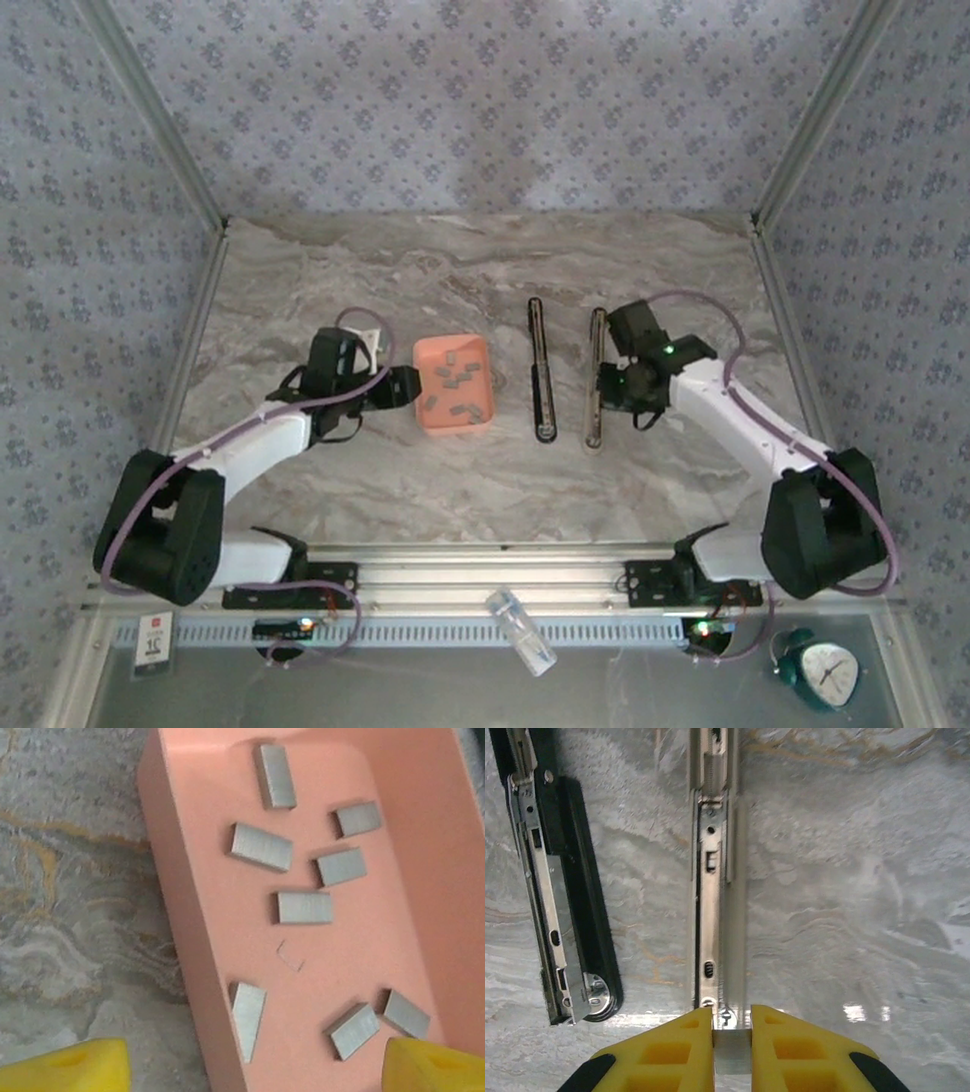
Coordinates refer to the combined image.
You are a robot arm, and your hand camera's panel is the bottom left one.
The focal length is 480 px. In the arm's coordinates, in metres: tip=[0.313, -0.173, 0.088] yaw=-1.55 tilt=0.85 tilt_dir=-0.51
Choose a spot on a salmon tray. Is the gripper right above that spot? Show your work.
Salmon tray: pixel (462, 837)
Spot straight below the gripper: (145, 1044)
Error right in the picture: about 0.120 m
Error up in the picture: about 0.081 m
Picture right, in the arm's axes = (cos(yaw), sin(yaw)) = (cos(-1.55), sin(-1.55)) = (0.021, -1.000)
Picture up, in the arm's axes = (-sin(yaw), cos(yaw)) = (1.000, 0.021)
Move = error right * picture right + error up * picture up = 0.120 * (0.021, -1.000) + 0.081 * (1.000, 0.021) = (0.084, -0.118) m
New position = tip + move = (0.313, -0.173) + (0.084, -0.118) = (0.397, -0.291) m
Distance to move = sqrt(0.084^2 + (-0.118)^2) = 0.145 m
Lined up (within 0.02 m)? 0.145 >= 0.02, so no
